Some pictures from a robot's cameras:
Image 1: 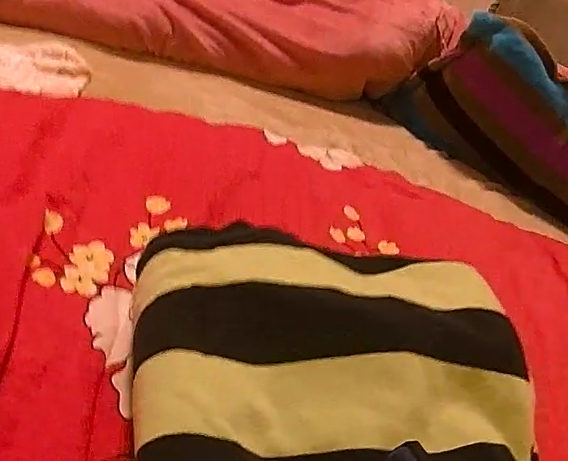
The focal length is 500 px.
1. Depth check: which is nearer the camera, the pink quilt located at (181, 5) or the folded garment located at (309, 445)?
The folded garment
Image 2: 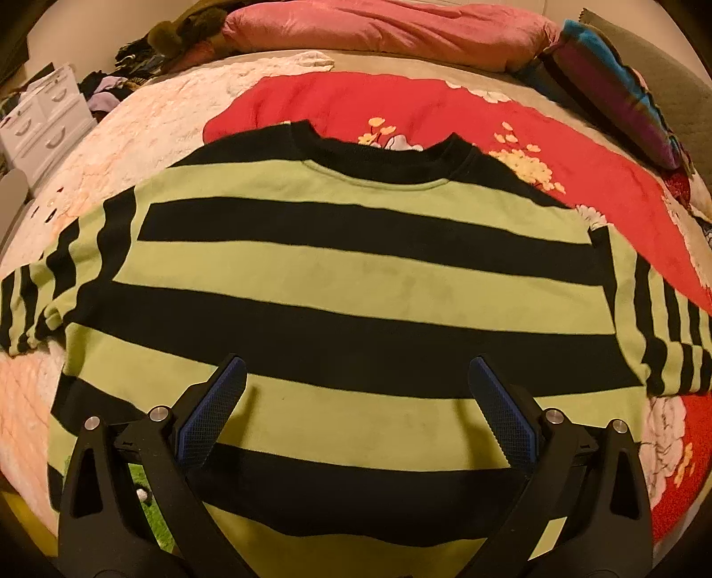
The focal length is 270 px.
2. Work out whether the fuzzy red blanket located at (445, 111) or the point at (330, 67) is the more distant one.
The point at (330, 67)
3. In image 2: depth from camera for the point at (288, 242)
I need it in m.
0.169 meters
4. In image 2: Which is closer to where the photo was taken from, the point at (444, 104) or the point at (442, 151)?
The point at (442, 151)
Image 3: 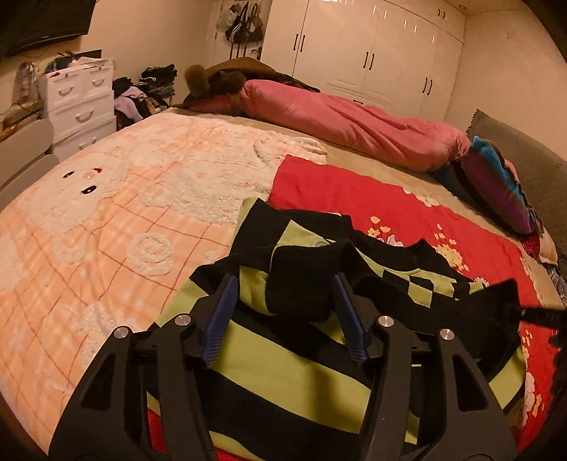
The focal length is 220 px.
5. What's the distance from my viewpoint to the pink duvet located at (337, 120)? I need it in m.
0.681 meters
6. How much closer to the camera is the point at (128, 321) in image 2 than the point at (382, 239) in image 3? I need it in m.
0.177 meters
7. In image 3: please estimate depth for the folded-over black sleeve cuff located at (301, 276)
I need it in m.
0.146 meters
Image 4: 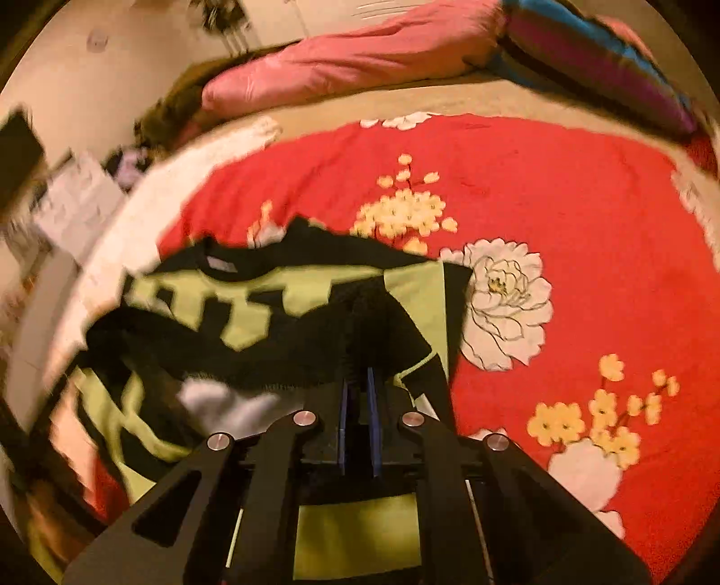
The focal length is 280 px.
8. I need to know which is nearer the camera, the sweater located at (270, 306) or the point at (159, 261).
The sweater located at (270, 306)
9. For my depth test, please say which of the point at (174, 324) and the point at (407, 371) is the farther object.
The point at (174, 324)
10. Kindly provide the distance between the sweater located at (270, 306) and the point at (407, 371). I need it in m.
0.129 meters
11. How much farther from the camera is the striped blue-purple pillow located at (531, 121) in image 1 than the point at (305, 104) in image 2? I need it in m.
0.460 meters
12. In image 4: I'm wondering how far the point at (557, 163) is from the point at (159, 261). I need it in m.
0.523 meters
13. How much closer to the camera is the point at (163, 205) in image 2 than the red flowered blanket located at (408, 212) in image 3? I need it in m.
0.205 meters
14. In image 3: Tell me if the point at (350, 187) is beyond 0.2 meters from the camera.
Yes
